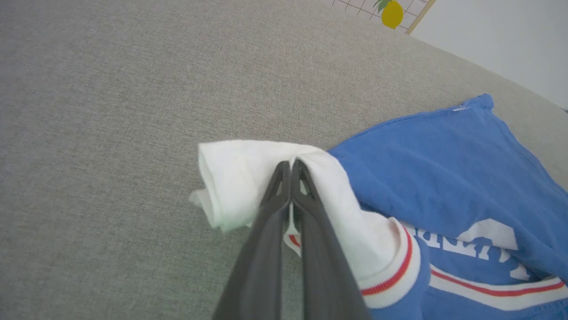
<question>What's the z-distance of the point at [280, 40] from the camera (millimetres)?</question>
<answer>237 mm</answer>
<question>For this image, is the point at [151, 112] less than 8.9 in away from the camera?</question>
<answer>Yes</answer>
